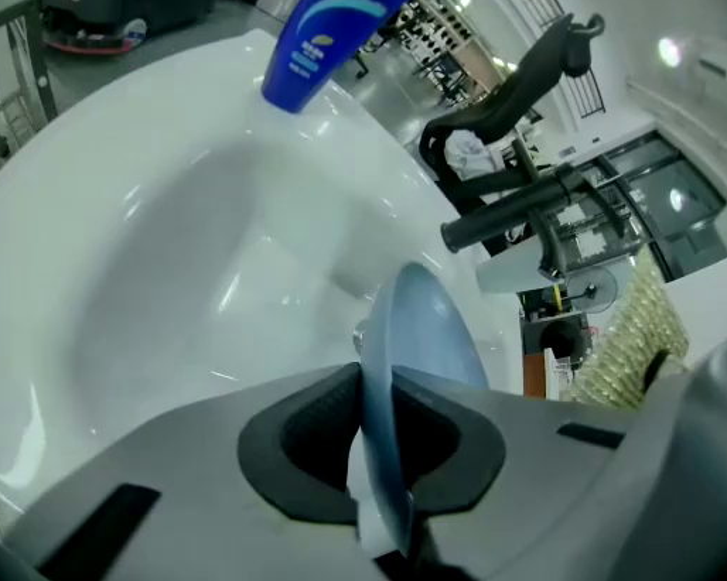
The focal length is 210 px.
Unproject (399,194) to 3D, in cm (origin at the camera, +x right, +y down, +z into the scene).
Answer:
(4.2, -11.0, 23.0)

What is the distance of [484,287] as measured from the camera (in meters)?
0.326

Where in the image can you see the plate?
(419, 337)

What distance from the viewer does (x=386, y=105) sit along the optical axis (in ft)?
4.526

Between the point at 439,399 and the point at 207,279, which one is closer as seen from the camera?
the point at 439,399

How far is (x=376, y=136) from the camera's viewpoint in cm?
21.2

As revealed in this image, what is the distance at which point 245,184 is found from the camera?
135 millimetres

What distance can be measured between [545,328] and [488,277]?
9.494 feet

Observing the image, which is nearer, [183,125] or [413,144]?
[183,125]

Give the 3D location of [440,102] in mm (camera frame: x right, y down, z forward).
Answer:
(1233, -2895, 2491)

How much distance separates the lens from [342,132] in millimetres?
181

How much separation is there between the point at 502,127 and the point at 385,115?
1211 mm

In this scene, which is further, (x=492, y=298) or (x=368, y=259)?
(x=492, y=298)

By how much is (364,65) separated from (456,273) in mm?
1821

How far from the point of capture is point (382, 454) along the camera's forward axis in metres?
0.088

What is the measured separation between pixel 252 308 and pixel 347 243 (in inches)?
4.62

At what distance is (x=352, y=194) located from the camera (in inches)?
7.66

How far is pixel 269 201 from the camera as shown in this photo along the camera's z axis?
157mm
